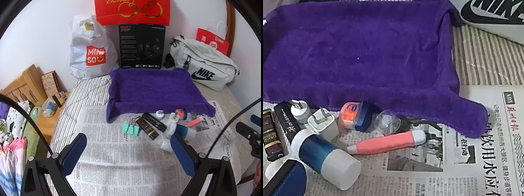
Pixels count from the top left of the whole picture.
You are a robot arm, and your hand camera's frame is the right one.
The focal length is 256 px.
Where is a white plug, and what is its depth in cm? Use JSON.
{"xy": [322, 122], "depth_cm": 27.4}
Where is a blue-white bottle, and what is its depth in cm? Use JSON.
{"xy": [326, 158], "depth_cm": 23.6}
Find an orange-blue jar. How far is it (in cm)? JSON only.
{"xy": [355, 114], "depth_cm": 29.0}
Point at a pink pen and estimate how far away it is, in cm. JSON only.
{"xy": [387, 142], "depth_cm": 27.5}
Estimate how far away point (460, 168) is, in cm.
26.4
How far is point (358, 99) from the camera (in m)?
0.301
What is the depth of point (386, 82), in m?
0.343
